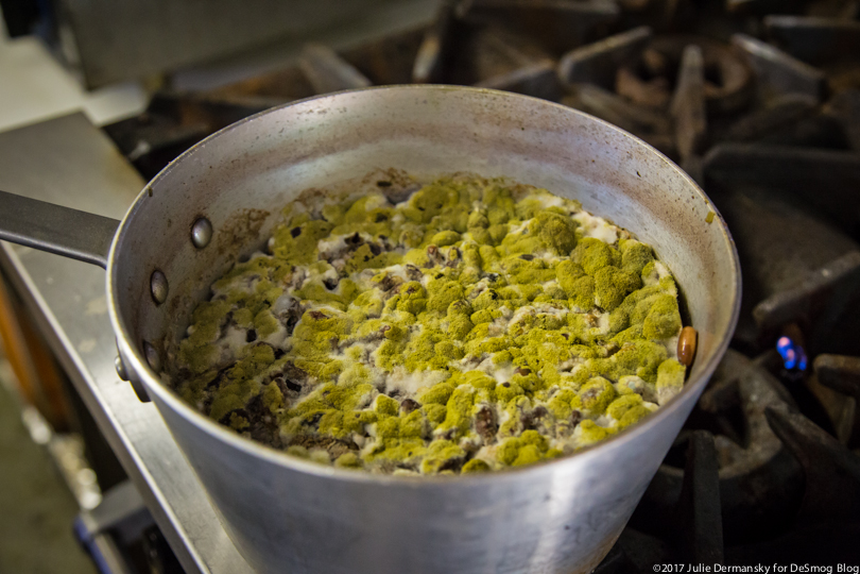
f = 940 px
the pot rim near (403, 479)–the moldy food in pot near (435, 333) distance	13.7 cm
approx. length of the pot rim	19.7 cm
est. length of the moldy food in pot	22.2 cm
